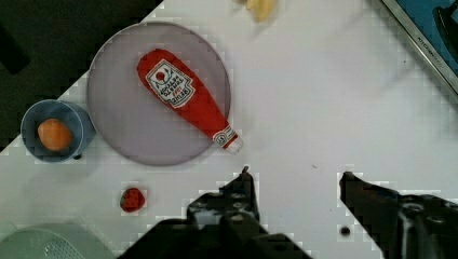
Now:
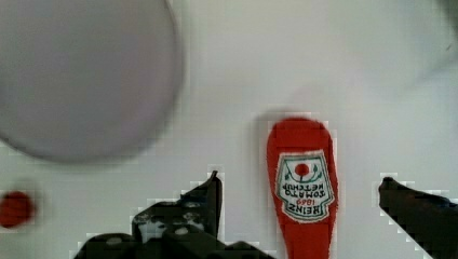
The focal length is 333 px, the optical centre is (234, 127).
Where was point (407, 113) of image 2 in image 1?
[291, 93]
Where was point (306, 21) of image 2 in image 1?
[224, 45]
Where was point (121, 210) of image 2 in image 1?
[126, 174]
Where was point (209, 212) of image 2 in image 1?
on the gripper
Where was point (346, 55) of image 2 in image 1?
[250, 63]
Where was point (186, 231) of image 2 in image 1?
on the gripper
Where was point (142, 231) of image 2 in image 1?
on the gripper
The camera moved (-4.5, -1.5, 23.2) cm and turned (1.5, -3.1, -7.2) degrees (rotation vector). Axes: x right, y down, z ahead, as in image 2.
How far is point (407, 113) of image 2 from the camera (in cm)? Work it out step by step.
Match in image 1: (291, 93)
Lens distortion: small
Corrected for the turn = (291, 93) rotated by (-1.5, 3.1, 7.2) degrees = (313, 110)
Shift in x = 313 - 407 = -94 px
Pixels from centre = 313 - 234 = 79 px
Depth = (focal length * move right - pixels from centre * move ahead) / shift = (333 * (-4.5) - 79 * 23.2) / (-94) = (-1498.5 - 1832.8) / (-94) = -3331.3 / (-94) = 35.4 cm
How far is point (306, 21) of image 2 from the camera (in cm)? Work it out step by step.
Match in image 1: (224, 45)
Lens distortion: small
Corrected for the turn = (224, 45) rotated by (-1.5, 3.1, 7.2) degrees = (252, 55)
Shift in x = 252 - 306 = -54 px
Pixels from centre = 252 - 234 = 18 px
Depth = (focal length * move right - pixels from centre * move ahead) / shift = (333 * (-4.5) - 18 * 23.2) / (-54) = (-1498.5 - 417.6) / (-54) = -1916.1 / (-54) = 35.5 cm
